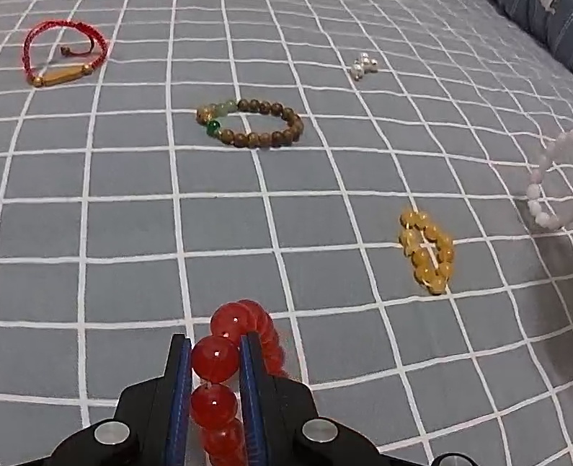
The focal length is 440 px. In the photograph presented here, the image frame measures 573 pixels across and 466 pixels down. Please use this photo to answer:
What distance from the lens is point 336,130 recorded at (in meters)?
0.306

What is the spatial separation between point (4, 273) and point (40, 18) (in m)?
0.295

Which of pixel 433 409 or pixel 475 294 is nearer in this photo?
pixel 433 409

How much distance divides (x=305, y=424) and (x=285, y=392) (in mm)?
14

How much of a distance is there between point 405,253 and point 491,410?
4.06 inches

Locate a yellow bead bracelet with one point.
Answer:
(427, 251)

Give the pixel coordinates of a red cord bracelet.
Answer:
(65, 53)

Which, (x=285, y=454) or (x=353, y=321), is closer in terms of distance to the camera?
(x=285, y=454)

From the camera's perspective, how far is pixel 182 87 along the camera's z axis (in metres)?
0.301

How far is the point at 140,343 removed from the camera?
18.6 cm

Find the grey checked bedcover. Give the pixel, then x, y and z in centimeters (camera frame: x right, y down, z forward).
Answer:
[87,218], at (-10.4, -0.8, 21.7)

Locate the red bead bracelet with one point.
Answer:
(242, 330)

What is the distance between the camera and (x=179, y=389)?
90 mm

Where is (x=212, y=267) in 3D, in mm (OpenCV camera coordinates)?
(-37, 17, 218)

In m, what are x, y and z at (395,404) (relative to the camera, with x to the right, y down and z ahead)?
(0.054, 0.081, 0.197)

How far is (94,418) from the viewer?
0.159 meters

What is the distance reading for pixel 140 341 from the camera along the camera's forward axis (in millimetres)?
186

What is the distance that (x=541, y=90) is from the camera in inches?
17.68

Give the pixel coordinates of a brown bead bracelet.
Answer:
(251, 125)

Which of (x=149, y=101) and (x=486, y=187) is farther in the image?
(x=486, y=187)

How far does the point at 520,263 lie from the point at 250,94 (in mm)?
227

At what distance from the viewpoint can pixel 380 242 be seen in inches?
10.05
